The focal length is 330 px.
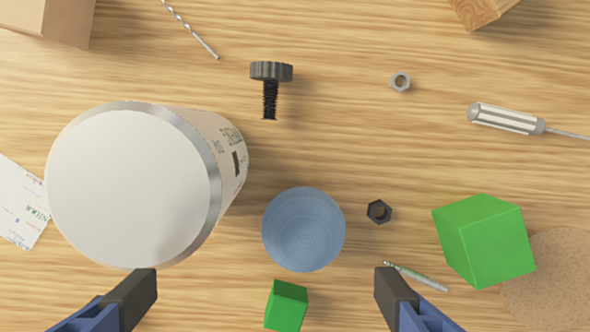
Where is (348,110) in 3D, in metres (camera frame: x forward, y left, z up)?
(0.244, -0.039, 0.041)

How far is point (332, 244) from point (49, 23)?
0.688 feet

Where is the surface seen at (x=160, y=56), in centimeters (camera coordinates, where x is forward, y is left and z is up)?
(23.5, 9.4, 7.7)

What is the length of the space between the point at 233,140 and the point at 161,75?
3.34 inches

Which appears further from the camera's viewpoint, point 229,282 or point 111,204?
point 229,282

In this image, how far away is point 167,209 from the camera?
0.454ft

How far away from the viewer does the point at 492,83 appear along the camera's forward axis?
24.4 centimetres

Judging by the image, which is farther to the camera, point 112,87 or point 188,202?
point 112,87

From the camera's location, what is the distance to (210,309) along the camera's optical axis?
0.262 m

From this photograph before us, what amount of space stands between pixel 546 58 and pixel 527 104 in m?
0.035

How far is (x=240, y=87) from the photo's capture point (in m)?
0.240

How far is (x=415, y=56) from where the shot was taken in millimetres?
240

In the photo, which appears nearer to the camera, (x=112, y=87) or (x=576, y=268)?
(x=112, y=87)

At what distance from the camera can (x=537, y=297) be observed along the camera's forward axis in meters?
0.263

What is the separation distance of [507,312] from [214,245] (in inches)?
9.43

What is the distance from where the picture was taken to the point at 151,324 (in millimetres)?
262

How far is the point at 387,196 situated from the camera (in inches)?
9.97
